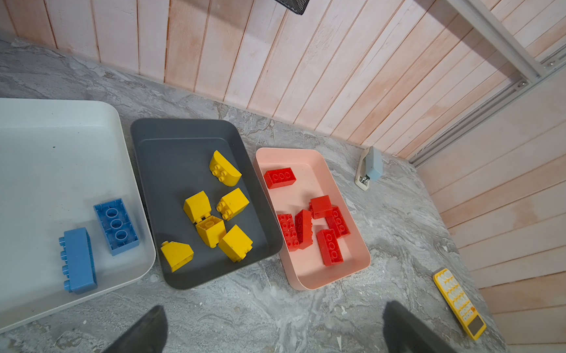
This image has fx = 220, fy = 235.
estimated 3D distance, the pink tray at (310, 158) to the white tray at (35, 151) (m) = 0.48
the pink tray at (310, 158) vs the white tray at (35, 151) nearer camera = white tray
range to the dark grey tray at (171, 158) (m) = 0.39
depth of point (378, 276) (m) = 0.48
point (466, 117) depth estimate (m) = 0.78
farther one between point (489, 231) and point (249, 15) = point (489, 231)
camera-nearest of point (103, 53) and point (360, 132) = point (103, 53)
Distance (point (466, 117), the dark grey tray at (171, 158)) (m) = 0.92
